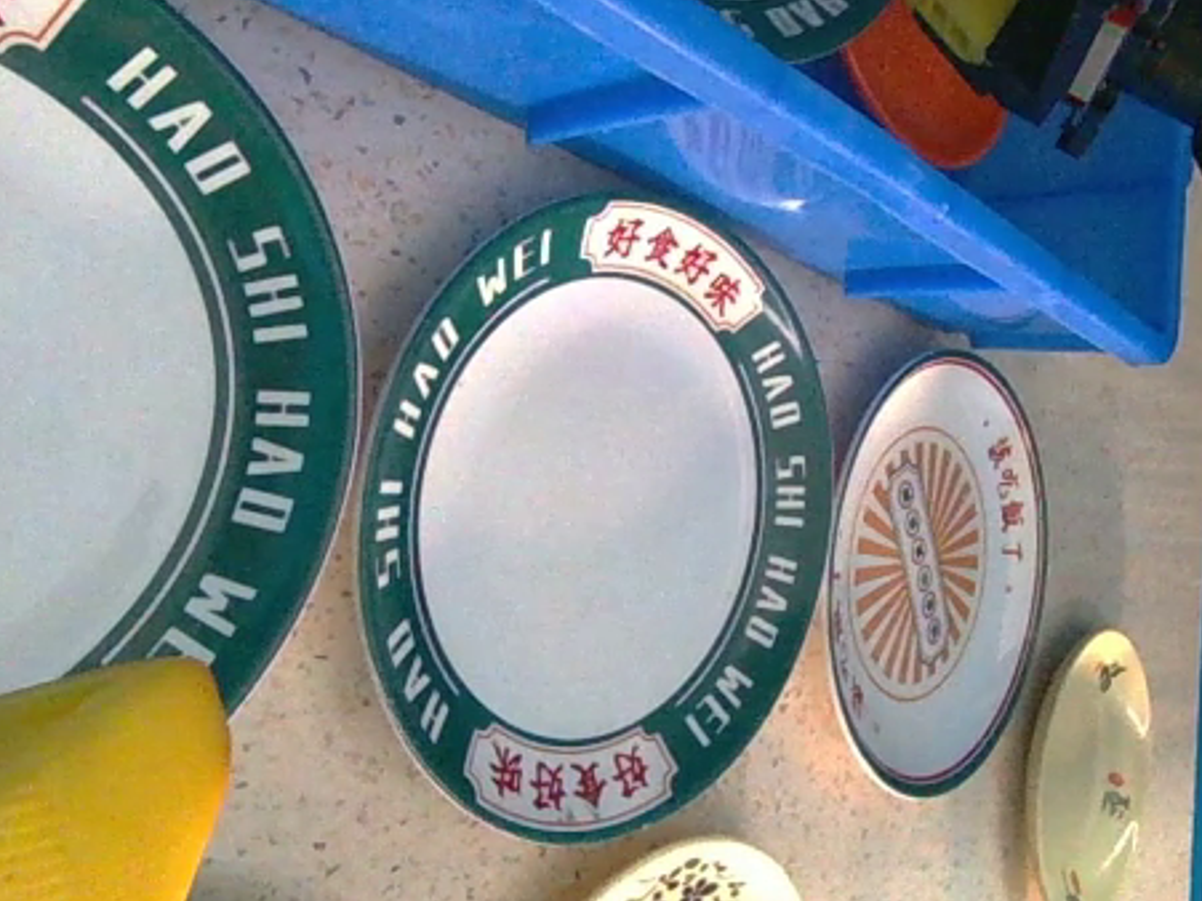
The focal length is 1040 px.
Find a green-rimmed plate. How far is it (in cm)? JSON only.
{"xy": [598, 486], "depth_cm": 30.1}
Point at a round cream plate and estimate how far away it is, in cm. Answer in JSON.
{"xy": [1088, 761], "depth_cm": 56.8}
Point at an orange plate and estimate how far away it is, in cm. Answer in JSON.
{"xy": [912, 86], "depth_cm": 40.7}
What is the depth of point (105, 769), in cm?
7.7
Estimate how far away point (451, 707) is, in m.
0.254
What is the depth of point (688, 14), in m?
0.195
